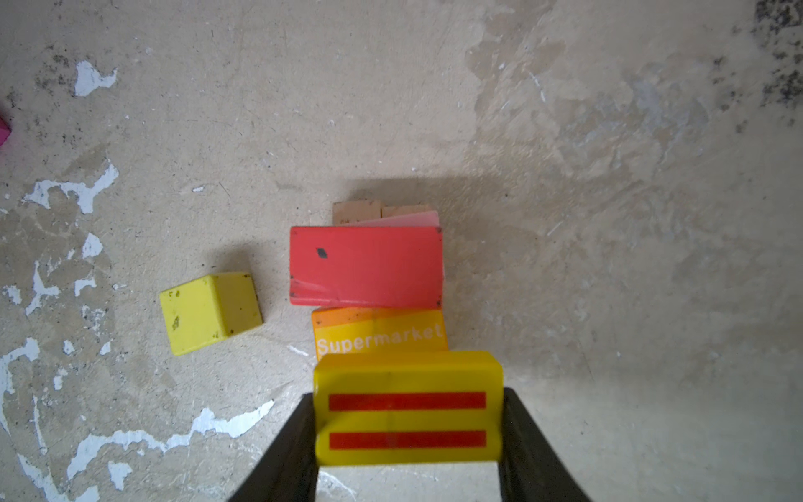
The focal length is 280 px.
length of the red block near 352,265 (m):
0.06
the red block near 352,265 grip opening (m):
0.03
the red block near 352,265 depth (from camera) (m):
0.11
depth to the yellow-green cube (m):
0.13
